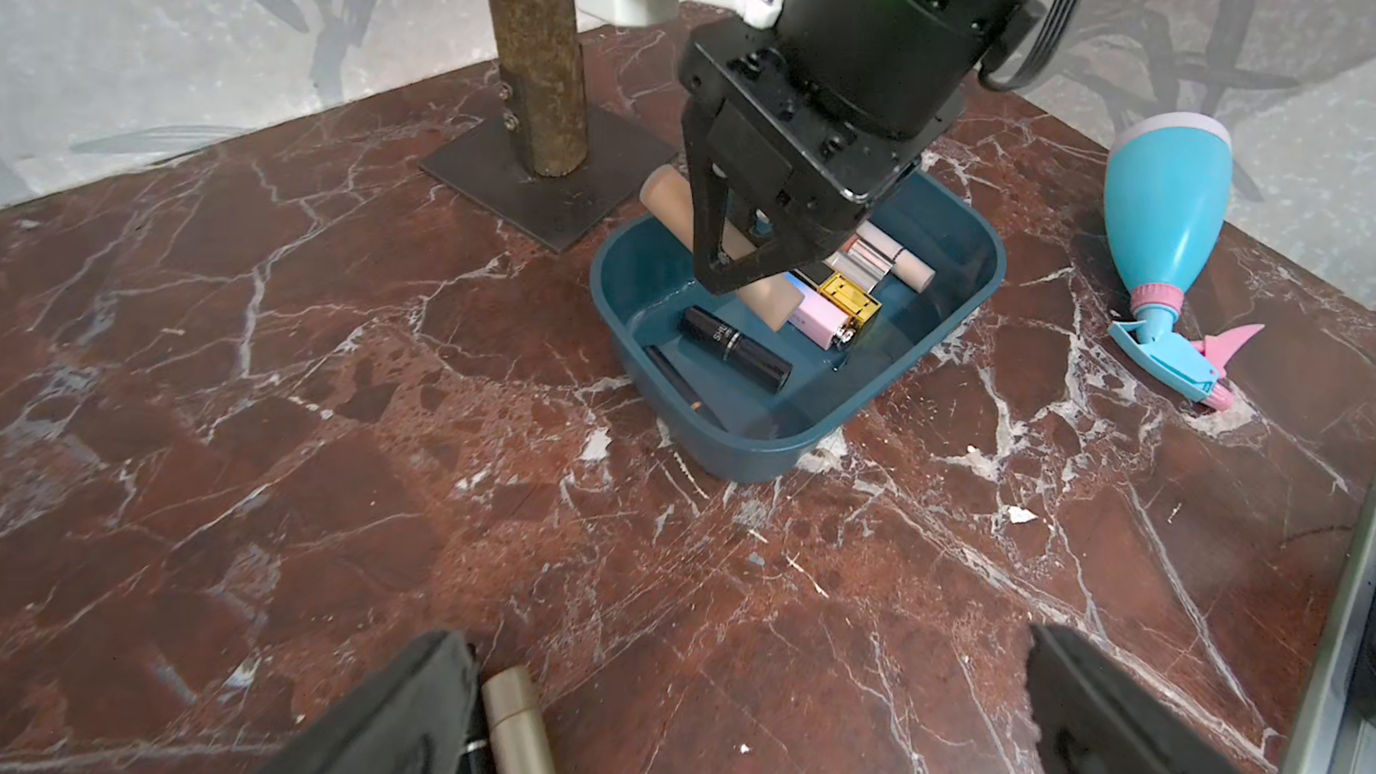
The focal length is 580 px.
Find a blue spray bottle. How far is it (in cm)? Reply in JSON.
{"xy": [1172, 153], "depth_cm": 43.9}
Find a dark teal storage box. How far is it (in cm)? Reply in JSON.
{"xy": [647, 285], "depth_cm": 37.4}
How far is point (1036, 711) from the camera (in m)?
0.093
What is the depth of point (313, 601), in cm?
26.7
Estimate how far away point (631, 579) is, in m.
0.289
